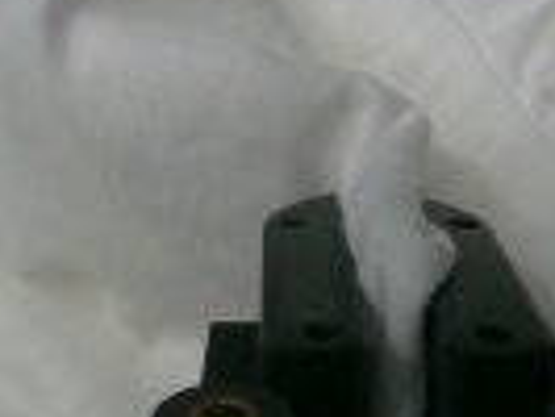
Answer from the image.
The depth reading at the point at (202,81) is 13.9 cm.
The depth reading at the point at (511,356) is 7.4 cm.
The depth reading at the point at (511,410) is 7.5 cm.
